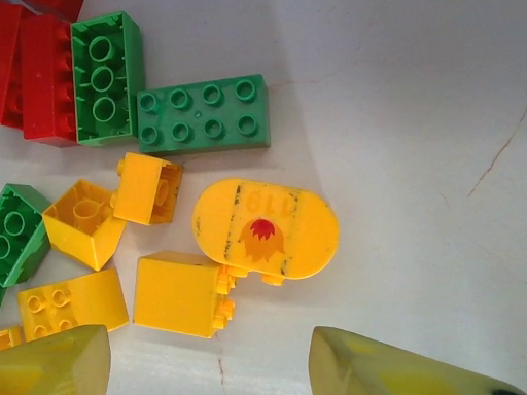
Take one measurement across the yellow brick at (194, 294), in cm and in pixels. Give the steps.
Real size ≈ 4.8 cm
Opposite edges: (136, 287), (232, 300)
Size in pixels = √((232 - 136)² + (300 - 287)²) = 97 px
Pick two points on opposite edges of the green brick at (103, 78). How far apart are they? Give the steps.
Real size ≈ 3.6 cm
Opposite edges: (74, 81), (143, 76)
Size in pixels = √((143 - 74)² + (81 - 76)²) = 69 px
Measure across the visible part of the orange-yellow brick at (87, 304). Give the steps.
Real size ≈ 5.6 cm
Opposite edges: (23, 320), (122, 296)
Size in pixels = √((122 - 23)² + (320 - 296)²) = 102 px
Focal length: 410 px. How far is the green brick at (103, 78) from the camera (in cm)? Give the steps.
Depth = focal length · real size / size in pixels = 410 · 3.6 / 69 = 21.4 cm
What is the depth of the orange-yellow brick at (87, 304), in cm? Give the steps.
Depth = focal length · real size / size in pixels = 410 · 5.6 / 102 = 22.5 cm
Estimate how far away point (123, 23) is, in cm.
20.1
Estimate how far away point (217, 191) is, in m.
0.178
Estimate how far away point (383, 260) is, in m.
0.188
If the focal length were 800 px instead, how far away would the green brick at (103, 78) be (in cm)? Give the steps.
Depth = focal length · real size / size in pixels = 800 · 3.6 / 69 = 41.7 cm
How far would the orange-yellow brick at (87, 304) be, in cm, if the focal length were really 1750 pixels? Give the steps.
Depth = focal length · real size / size in pixels = 1750 · 5.6 / 102 = 96.1 cm
